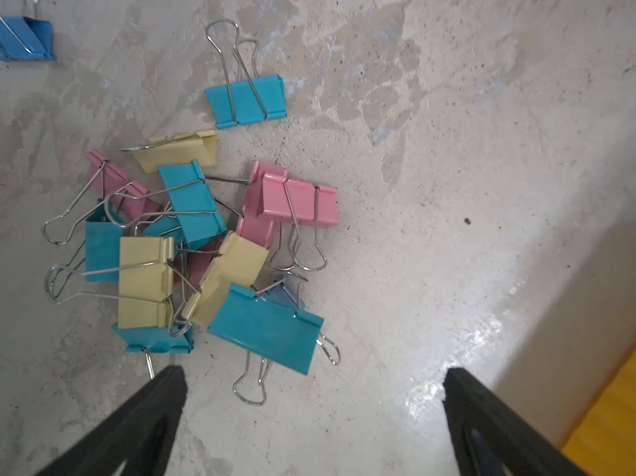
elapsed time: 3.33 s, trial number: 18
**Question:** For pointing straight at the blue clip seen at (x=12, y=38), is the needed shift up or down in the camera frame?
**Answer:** up

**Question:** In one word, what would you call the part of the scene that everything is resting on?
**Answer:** Floor

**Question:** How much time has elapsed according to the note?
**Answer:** The elapsed time is 3.33 s.

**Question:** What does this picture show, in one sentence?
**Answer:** It shows a pile of blue, pink and yellow binder clips on a scuffed gray surface, with two dark gripper tips at the bottom and something yellow at the right edge.

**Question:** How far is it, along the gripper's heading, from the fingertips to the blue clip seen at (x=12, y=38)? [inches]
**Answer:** 6.7 in

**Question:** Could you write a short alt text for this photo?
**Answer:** A jumble of colorful binder clips on a worn gray surface, seen between two dark gripper fingers.

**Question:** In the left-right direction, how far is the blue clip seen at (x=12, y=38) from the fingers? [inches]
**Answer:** left: 8.7 in

